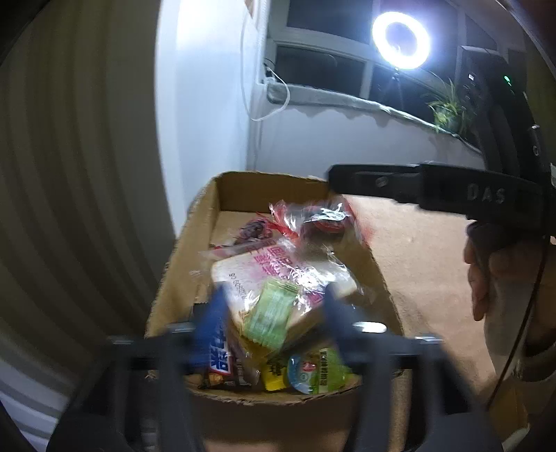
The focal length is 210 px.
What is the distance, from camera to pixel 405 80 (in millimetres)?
1070

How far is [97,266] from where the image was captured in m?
0.190

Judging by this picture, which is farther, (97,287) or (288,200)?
(288,200)

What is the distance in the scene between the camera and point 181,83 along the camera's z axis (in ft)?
0.432

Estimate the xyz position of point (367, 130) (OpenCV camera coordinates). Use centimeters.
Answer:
(36.0, -38.4, 69.5)

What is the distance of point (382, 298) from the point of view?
0.153 m

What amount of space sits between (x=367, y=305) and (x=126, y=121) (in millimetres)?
237

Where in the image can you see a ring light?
[401, 40]

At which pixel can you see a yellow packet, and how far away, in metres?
[273, 376], 0.131 metres

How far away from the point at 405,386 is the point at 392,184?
178 mm

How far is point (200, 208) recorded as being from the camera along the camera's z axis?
0.708 ft

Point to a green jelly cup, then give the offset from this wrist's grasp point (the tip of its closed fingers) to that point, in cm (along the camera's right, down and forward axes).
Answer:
(313, 370), offset (2.9, 6.8, 0.0)

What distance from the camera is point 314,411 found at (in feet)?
0.388

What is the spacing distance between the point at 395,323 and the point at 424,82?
73.86 inches

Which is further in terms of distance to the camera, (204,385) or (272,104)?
(272,104)

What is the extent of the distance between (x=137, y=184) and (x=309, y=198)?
8.85 inches

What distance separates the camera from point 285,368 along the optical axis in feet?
0.437

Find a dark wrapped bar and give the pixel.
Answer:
(222,369)

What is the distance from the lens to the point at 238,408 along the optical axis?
0.117m

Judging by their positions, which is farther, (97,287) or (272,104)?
(272,104)

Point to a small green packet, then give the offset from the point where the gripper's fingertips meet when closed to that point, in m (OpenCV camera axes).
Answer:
[273,315], offset (0.000, 0.015, -0.011)

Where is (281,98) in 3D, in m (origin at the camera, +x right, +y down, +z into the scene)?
(0.026, -0.452, 0.630)
